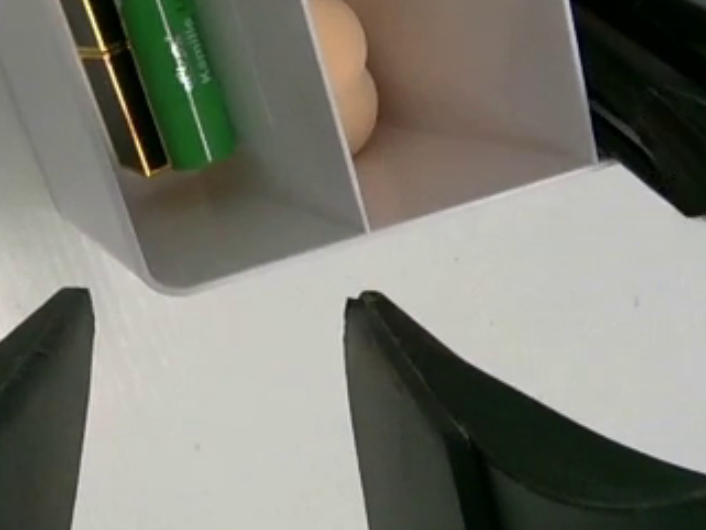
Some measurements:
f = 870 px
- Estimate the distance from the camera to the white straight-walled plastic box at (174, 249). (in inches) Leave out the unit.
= 8.5
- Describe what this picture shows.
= A pale divided box holding a black-and-gold tube, a green cylinder and a peach-coloured rounded item sits on a white surface, with two dark gripper fingers in the foreground.
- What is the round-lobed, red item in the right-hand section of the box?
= The round-lobed item there isn't red but a pale peach or beige colour, and it looks like a makeup sponge.
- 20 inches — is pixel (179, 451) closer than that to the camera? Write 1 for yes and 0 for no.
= 1
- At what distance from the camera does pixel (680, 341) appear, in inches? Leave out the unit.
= 17.3
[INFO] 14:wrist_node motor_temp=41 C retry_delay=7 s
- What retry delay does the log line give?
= The log line gives a retry delay of 7 s.
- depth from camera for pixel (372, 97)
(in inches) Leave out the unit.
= 9.6
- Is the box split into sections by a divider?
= Yes, a thin wall divides the box into sections.
